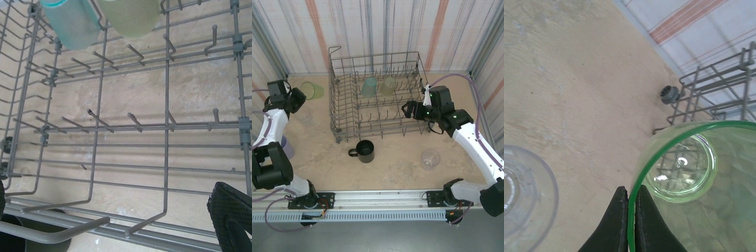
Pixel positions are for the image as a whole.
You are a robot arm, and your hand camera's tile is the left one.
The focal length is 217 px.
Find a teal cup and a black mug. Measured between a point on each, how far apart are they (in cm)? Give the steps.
Teal cup: pixel (68, 16), depth: about 31.0 cm
Black mug: pixel (12, 241), depth: about 32.7 cm
Difference across the image: about 34.6 cm
Depth difference = 32.7 - 31.0 = 1.7 cm
Total distance = sqrt(difference across the image^2 + depth difference^2) = sqrt(34.6^2 + 1.7^2) = 34.6 cm
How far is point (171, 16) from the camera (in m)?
0.37
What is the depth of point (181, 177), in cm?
29.4
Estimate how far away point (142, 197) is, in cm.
31.1
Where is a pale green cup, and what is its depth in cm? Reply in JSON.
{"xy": [128, 7], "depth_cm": 26.9}
